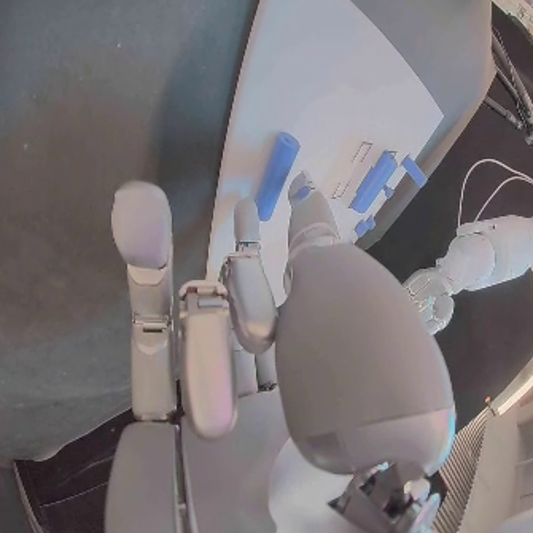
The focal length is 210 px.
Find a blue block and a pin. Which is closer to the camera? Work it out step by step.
Blue block: pixel (374, 182), depth: about 19.3 cm
Pin: pixel (279, 174), depth: about 11.3 cm
Comparison: 11.3 < 19.3
Closer: pin
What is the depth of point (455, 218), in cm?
62.4
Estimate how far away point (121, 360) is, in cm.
17.3
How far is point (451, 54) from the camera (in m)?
0.157
